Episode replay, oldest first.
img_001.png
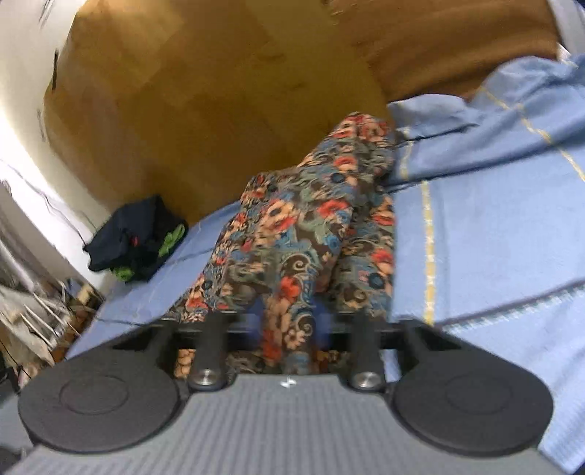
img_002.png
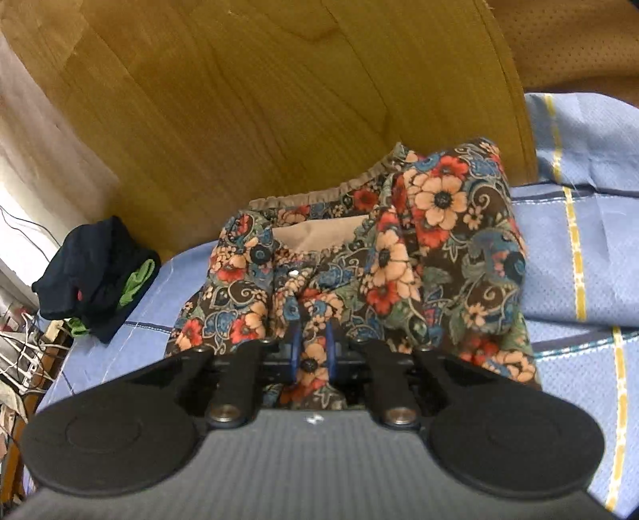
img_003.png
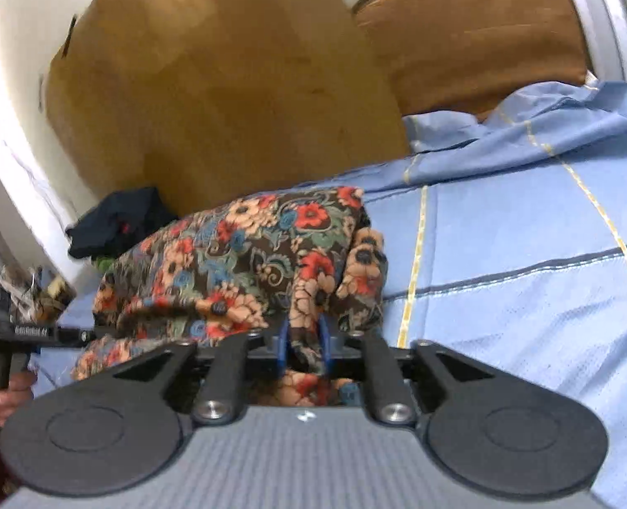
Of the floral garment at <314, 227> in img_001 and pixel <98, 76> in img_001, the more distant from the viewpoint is pixel <98, 76> in img_001.
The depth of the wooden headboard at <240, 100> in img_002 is 21 centimeters.
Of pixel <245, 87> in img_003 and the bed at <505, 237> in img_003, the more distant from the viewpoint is pixel <245, 87> in img_003.
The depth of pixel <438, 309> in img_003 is 22 centimeters.
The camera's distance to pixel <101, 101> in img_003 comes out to 54 centimeters.
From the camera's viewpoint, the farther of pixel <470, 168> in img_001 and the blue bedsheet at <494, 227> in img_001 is pixel <470, 168> in img_001.
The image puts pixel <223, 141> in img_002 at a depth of 25 centimeters.
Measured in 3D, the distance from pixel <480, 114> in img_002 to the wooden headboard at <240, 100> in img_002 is 18 centimeters.
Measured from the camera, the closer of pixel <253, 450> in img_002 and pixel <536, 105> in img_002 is pixel <253, 450> in img_002.
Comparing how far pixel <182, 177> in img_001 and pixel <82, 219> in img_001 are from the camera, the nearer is pixel <182, 177> in img_001.
